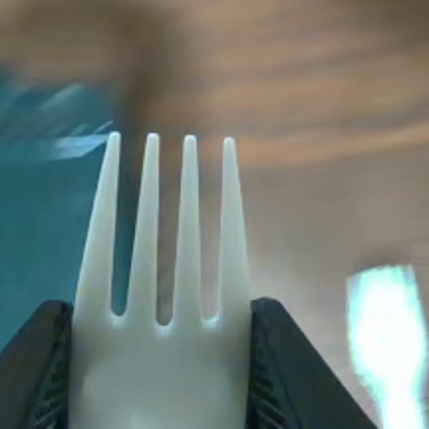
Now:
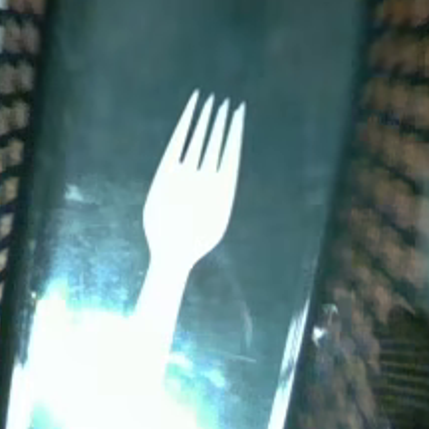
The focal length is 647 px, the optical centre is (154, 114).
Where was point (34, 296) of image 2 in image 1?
out of view
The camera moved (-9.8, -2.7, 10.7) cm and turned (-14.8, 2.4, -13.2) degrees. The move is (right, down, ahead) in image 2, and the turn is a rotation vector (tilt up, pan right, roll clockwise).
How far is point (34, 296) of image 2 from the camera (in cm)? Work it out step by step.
Match in image 1: out of view, so can't triangulate
Depth by eye ≈ 23.6 cm
